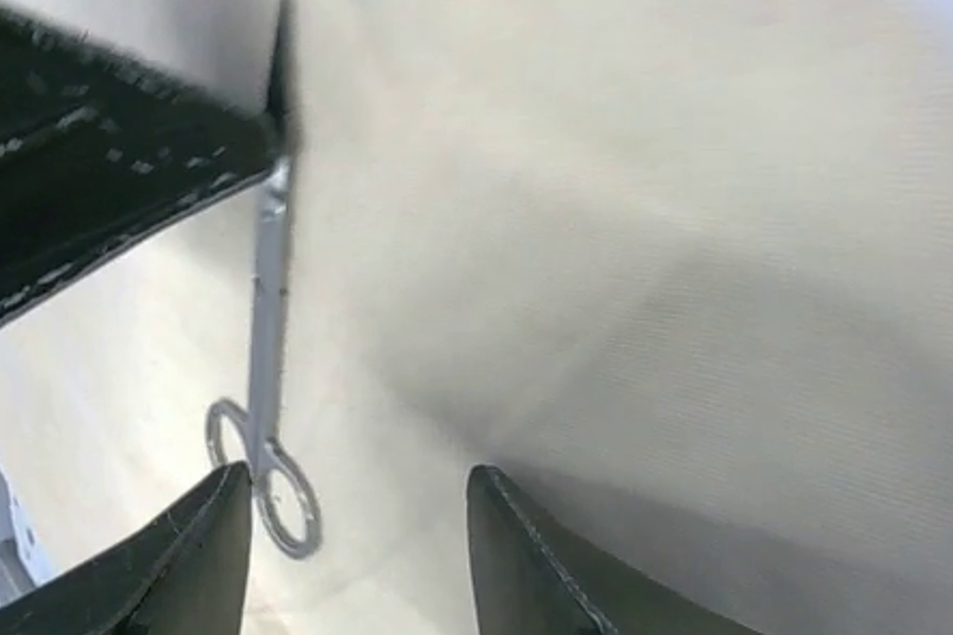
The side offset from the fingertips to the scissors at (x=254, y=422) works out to 0.03 m left.
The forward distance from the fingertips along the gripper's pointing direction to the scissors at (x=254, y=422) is 0.05 m.
